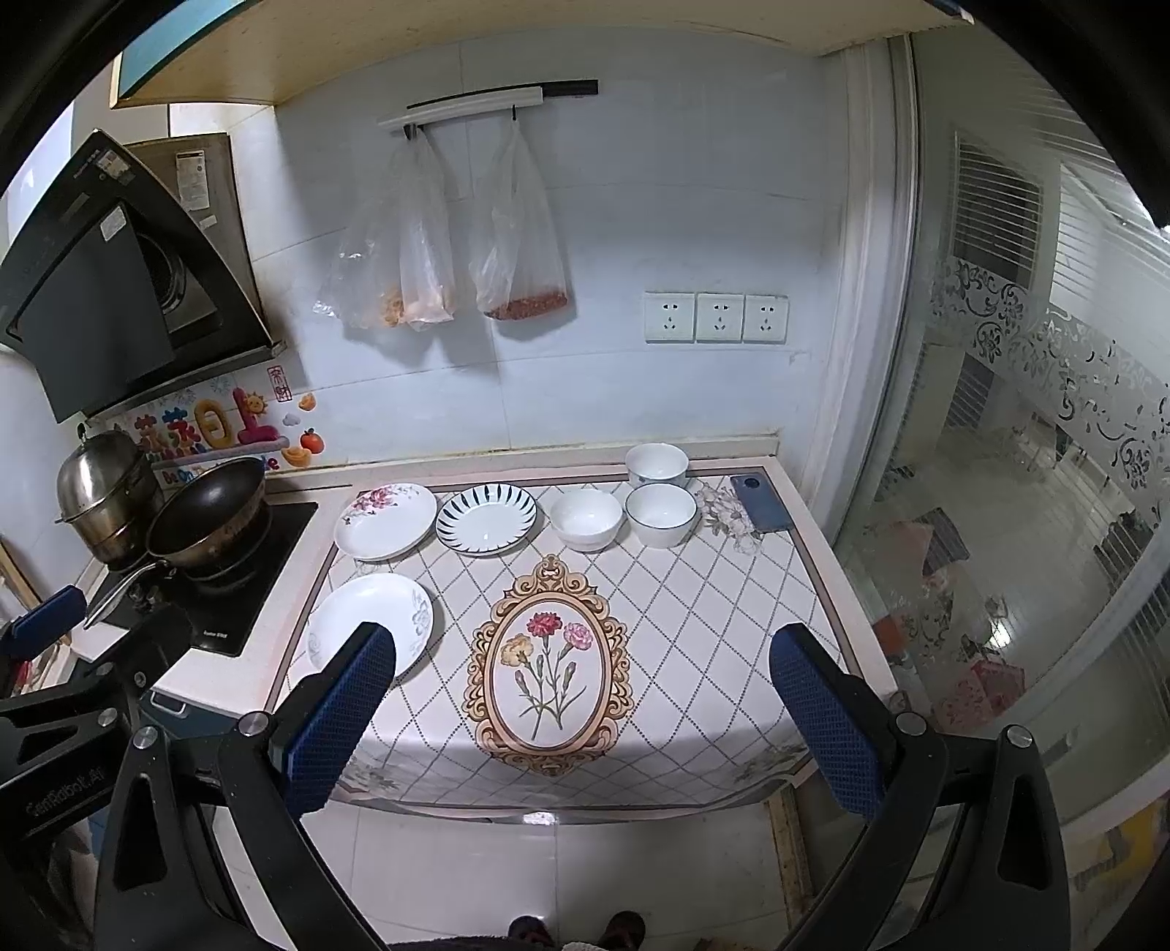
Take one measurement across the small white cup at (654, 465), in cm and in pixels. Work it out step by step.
Actual span ≈ 11.2 cm
Edge pixels: (627, 466), (688, 464)
Span in pixels = √((688 - 627)² + (466 - 464)²) = 61 px
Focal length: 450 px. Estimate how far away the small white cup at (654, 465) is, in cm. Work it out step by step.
Depth = focal length · actual span / span in pixels = 450 · 11.2 / 61 = 82.6 cm
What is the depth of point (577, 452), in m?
0.900
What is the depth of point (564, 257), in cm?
66.2
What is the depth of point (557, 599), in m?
0.655
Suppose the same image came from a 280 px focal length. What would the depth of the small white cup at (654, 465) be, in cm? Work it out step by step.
Depth = focal length · actual span / span in pixels = 280 · 11.2 / 61 = 51.4 cm
